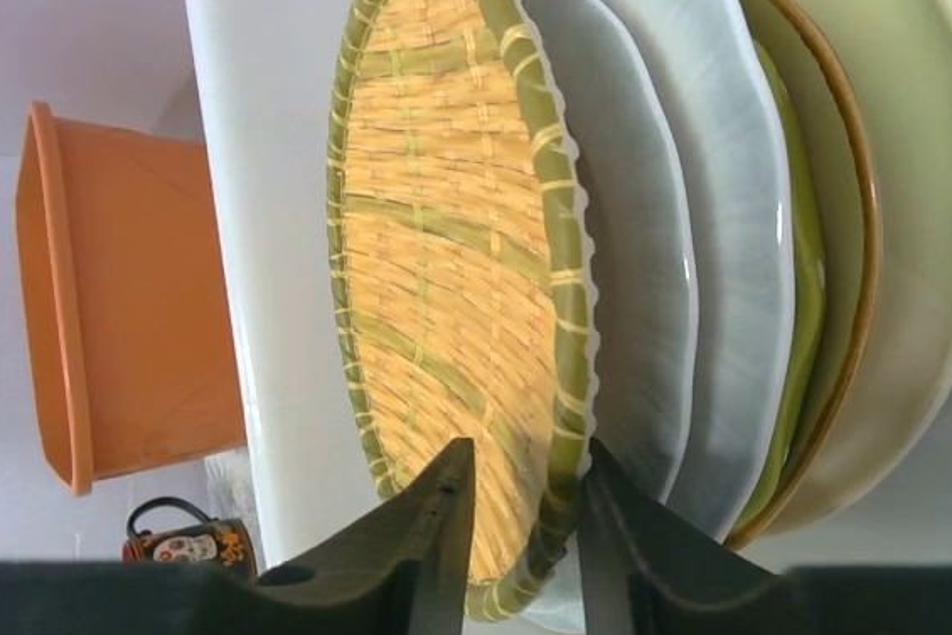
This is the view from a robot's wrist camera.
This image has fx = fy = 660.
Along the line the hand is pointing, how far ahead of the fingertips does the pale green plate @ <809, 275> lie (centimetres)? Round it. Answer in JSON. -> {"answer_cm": 2}
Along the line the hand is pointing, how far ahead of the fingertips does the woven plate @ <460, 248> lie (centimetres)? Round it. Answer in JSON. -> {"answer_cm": 6}
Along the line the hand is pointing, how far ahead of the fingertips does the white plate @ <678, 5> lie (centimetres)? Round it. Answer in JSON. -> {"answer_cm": 5}
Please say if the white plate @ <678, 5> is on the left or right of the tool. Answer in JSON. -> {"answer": "right"}
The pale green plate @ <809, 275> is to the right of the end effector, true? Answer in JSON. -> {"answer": true}
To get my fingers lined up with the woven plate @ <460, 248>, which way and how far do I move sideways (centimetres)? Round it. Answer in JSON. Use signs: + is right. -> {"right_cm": -2}
